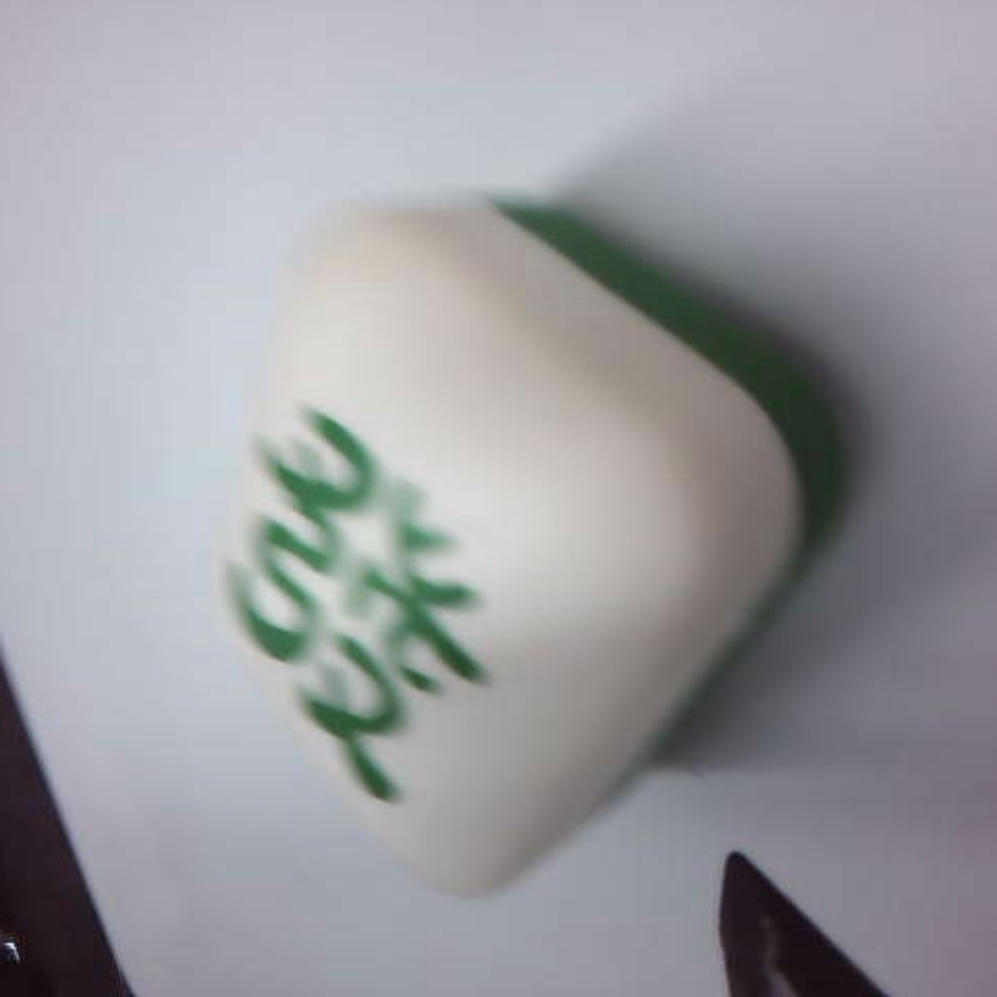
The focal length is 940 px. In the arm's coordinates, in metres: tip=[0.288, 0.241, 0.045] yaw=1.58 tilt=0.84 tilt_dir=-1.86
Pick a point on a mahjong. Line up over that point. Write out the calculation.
Mahjong: at (509, 541)
Spot straight below the gripper: (627, 704)
Error right in the picture ≈ -0.012 m
Error up in the picture ≈ 0.022 m
Picture right, in the arm's axes = (cos(yaw), sin(yaw)) = (cos(1.58), sin(1.58)) = (-0.009, 1.000)
Picture up, in the arm's axes = (-sin(yaw), cos(yaw)) = (-1.000, -0.009)
Move = error right · picture right + error up · picture up = -0.012 · (-0.009, 1.000) + 0.022 · (-1.000, -0.009) = (-0.022, -0.012) m
New position = tip + move = (0.288, 0.241) + (-0.022, -0.012) = (0.266, 0.229) m
Distance to move = √((-0.022)² + (-0.012)²) = 0.025 m
Lined up before moving (within 0.02 m)? 0.025 ≥ 0.02, so no
